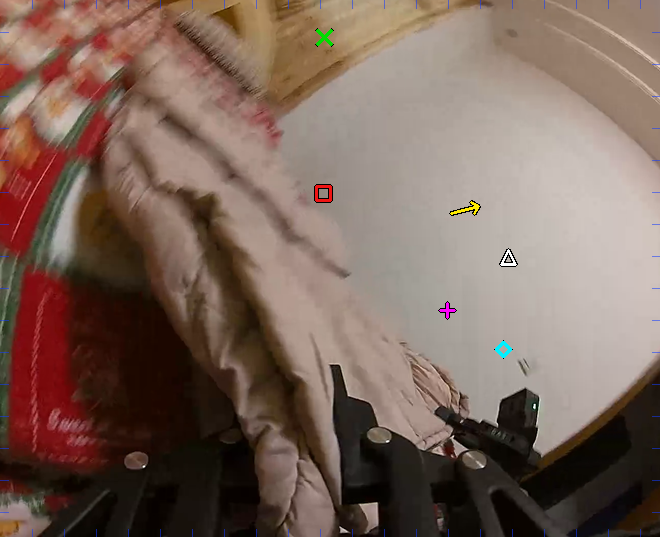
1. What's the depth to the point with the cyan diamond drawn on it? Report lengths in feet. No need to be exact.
5
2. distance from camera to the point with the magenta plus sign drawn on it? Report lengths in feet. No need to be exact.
5
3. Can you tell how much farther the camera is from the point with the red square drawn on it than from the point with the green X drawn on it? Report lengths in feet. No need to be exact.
2
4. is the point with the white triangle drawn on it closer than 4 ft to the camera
no
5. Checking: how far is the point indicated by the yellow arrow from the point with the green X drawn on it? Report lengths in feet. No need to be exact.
4
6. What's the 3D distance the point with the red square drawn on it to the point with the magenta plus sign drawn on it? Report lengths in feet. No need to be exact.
4
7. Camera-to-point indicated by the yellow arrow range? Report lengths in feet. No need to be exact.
6
